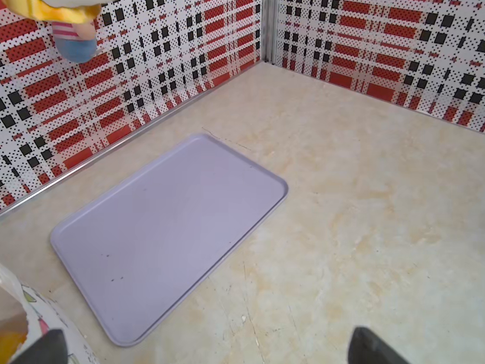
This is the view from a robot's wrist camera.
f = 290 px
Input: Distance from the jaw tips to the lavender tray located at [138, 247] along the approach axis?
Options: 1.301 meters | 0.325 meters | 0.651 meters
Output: 0.325 meters
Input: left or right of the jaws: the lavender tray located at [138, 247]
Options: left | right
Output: left
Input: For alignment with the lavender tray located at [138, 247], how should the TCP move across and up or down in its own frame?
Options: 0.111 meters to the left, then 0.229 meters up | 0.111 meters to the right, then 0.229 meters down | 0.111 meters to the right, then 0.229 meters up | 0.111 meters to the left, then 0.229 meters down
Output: 0.111 meters to the left, then 0.229 meters down
